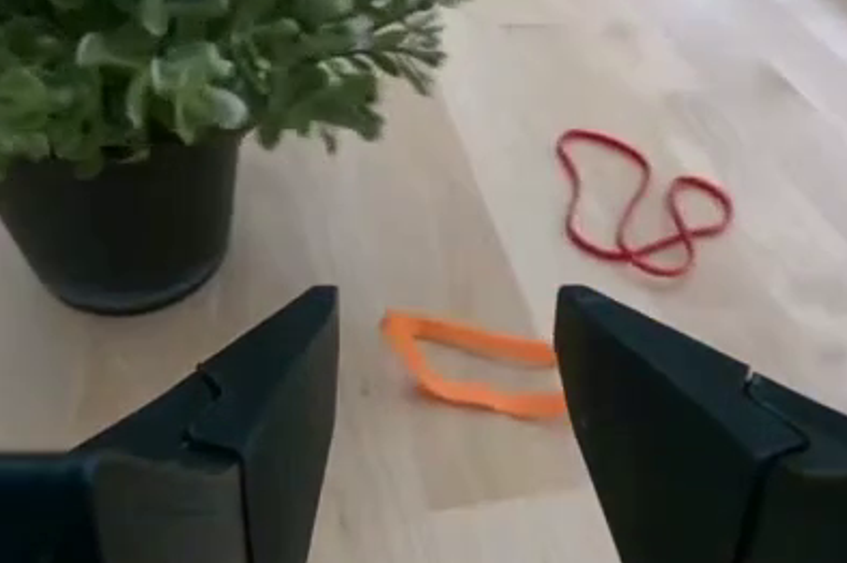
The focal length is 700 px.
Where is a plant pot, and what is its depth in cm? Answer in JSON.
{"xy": [123, 233], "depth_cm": 18.8}
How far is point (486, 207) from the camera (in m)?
0.27
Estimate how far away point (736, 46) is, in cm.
38.2
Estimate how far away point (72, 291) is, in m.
0.21
